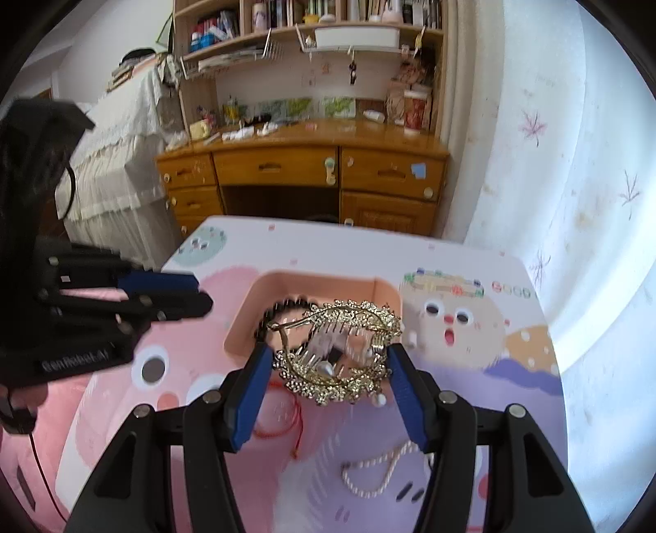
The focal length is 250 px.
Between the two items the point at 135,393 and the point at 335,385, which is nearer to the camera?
the point at 335,385

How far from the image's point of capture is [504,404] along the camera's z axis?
21.2cm

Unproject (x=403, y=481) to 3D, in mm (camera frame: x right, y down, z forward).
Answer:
(70, 187, 173)

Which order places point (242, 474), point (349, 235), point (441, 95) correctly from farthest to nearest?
point (441, 95), point (349, 235), point (242, 474)

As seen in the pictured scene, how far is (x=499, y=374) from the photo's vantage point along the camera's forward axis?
0.787 ft

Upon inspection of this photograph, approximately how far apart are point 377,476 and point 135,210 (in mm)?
1354

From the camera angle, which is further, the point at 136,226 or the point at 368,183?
the point at 136,226

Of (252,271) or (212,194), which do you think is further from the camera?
(212,194)

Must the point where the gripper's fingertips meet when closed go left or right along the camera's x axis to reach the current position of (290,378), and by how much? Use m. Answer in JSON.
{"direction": "left", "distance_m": 0.020}

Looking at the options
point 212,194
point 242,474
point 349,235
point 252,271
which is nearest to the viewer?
point 242,474

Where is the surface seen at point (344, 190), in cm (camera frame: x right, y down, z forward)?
(5.1, -31.2, 81.0)

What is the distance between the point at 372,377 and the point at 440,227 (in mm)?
823

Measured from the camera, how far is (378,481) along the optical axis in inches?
6.93

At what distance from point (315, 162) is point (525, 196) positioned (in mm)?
628

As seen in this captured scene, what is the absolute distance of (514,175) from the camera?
1.101ft

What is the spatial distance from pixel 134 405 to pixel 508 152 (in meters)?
0.695

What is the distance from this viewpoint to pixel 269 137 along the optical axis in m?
0.750

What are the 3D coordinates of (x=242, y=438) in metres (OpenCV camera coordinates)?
(-0.027, 0.048, 0.063)

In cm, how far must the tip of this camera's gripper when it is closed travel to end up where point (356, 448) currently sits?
14.5

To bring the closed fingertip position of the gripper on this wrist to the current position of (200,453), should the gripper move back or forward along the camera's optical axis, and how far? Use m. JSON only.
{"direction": "back", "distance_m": 0.083}

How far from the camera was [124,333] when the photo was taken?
0.258 ft

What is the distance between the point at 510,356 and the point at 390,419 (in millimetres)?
184

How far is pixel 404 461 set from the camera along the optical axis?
7.41 inches

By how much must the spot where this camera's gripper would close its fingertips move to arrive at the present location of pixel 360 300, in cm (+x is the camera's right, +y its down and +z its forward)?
(3.9, -1.3, 19.0)

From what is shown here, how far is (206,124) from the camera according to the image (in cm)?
84.4

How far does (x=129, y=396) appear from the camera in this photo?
0.732ft

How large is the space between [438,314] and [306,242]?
24.3 cm
